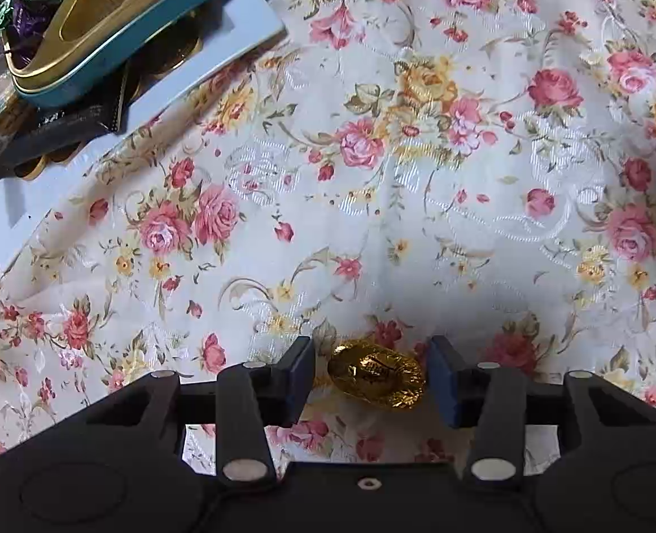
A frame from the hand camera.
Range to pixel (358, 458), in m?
0.168
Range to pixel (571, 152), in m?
0.161
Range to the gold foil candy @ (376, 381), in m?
0.165
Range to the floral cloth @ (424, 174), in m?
0.177
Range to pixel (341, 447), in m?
0.170
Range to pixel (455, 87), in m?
0.178
